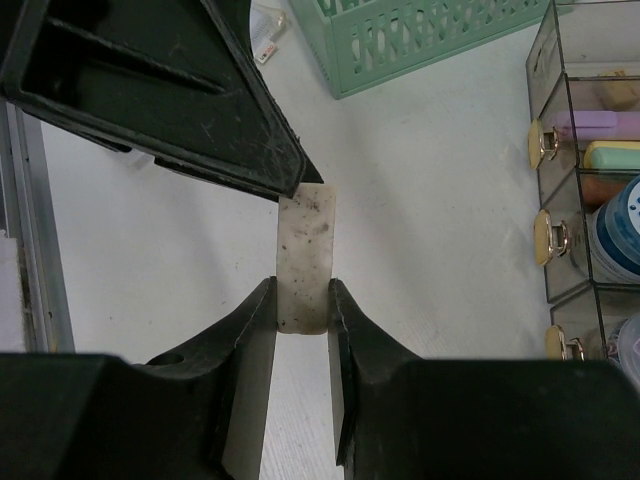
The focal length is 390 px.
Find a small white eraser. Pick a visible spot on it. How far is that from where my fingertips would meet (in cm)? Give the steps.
Where the fingertips would meet: at (303, 289), depth ≈ 14.9 cm
Small white eraser: at (307, 214), depth ≈ 14.9 cm
Forward = object depth − fingertip depth = 14.9 − 14.9 = 0.0 cm
Right of the fingertips ≈ 0.1 cm
Down from the fingertips ≈ -2.8 cm
Straight-line distance = √(forward² + right² + down²) = √(0.0² + 0.1² + (-2.8)²) = 2.8 cm
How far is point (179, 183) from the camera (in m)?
0.380
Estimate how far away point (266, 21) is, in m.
0.433
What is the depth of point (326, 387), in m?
0.292
